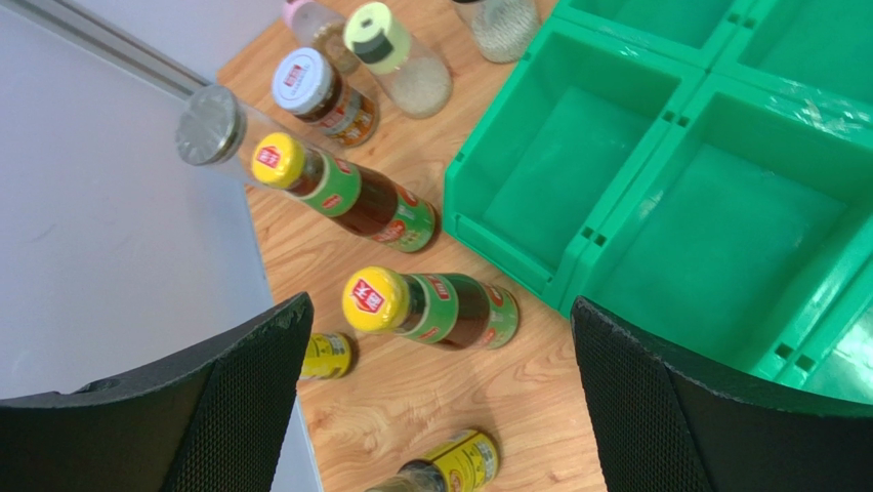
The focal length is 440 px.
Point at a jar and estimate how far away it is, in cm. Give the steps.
Position in the image: (314, 92)
Edges: (280, 65), (371, 133)
Apparent size = √((371 − 280)² + (133 − 65)²) = 114 px
Actual size ≈ 10.6 cm
Distance from the camera = focal length × actual size / apparent size = 440 × 10.6 / 114 = 40.9 cm
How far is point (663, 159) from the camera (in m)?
0.274
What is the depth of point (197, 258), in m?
0.483
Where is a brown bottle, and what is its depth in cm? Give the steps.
Position in the image: (349, 192)
Edges: (331, 218), (359, 167)
Apparent size = √((359 − 331)² + (218 − 167)²) = 58 px
Actual size ≈ 4.1 cm
Distance from the camera = focal length × actual size / apparent size = 440 × 4.1 / 58 = 31.1 cm
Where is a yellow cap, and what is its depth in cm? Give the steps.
Position in the image: (377, 291)
Edges: (342, 299), (409, 299)
Apparent size = 409 − 342 = 67 px
Actual size ≈ 3.3 cm
Distance from the camera = focal length × actual size / apparent size = 440 × 3.3 / 67 = 21.7 cm
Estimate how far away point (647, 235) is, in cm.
33.9
